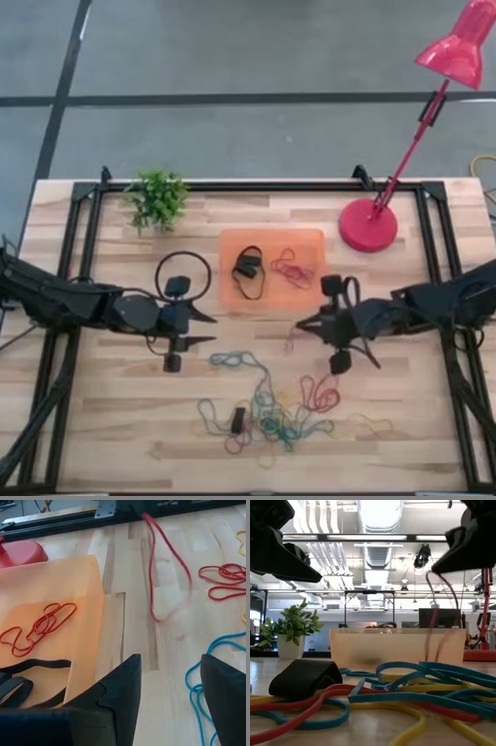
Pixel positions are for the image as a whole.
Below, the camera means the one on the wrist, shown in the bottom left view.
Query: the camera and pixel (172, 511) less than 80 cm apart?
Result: Yep
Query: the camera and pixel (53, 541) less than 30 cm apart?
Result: Nope
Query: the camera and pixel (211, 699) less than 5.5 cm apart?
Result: Nope
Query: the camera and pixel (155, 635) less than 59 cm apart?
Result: Yep
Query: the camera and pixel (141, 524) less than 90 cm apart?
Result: Yep
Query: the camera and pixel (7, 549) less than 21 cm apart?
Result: Nope
